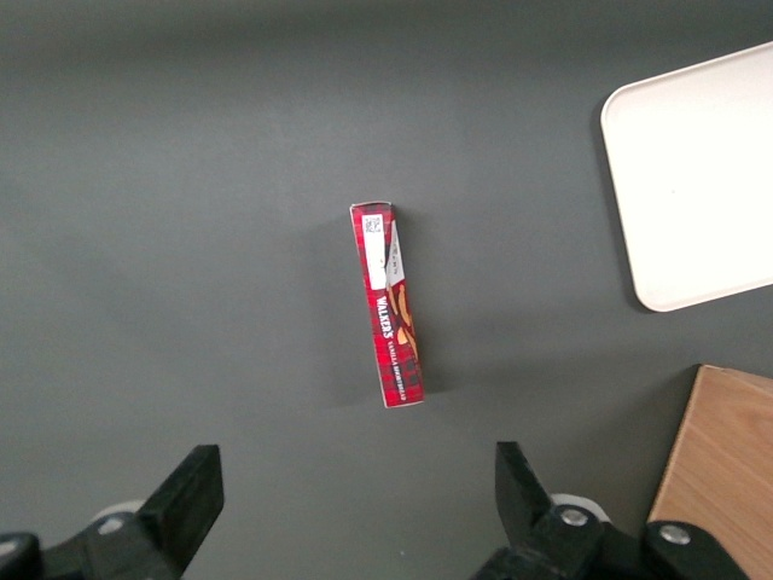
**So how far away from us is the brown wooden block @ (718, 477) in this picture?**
50.4 cm

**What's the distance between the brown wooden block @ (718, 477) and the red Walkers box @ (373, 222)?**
45.9 cm

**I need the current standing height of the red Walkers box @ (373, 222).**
11.1 cm

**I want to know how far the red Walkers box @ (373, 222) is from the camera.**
45.3 cm

